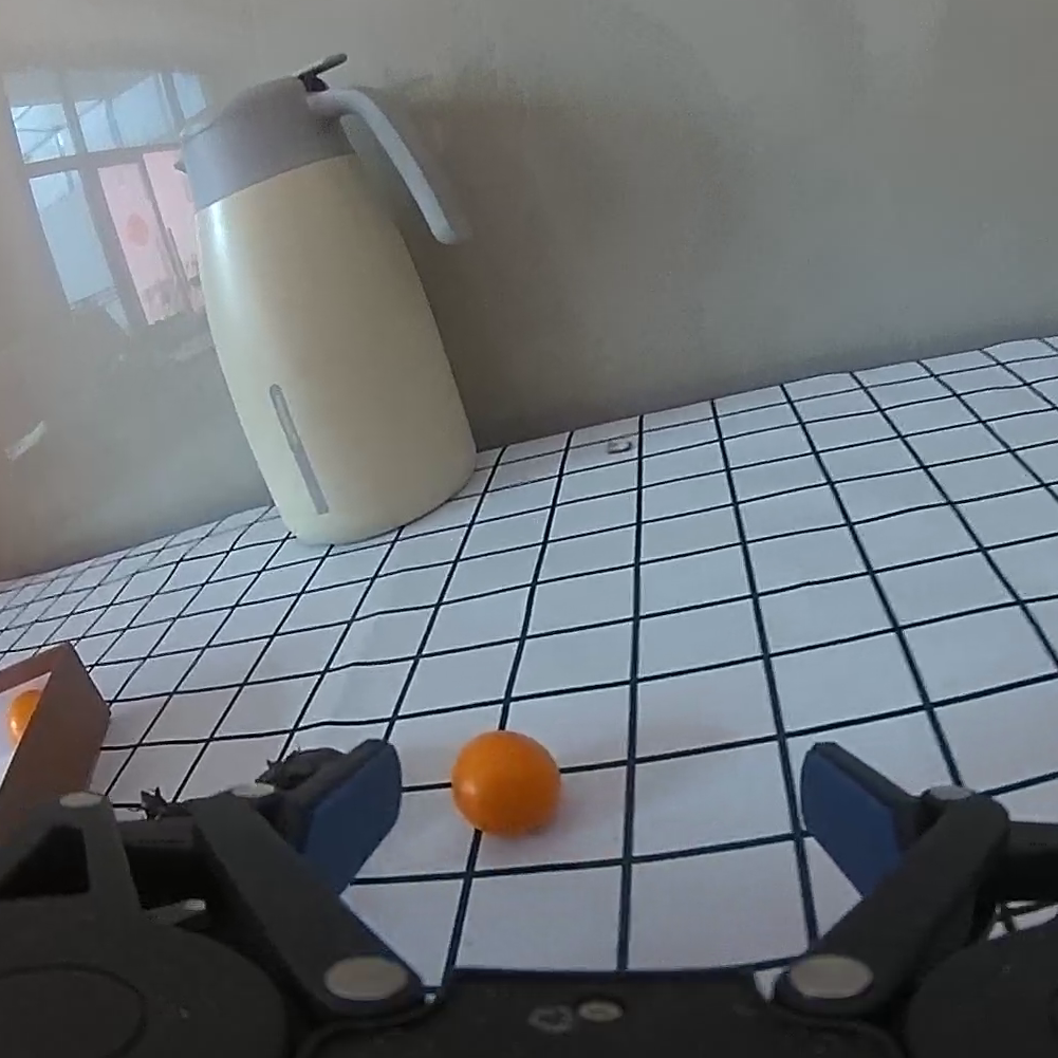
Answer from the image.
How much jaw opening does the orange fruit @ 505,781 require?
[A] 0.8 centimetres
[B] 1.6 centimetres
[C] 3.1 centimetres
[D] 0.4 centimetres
C
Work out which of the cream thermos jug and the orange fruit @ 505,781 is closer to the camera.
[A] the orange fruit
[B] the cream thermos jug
A
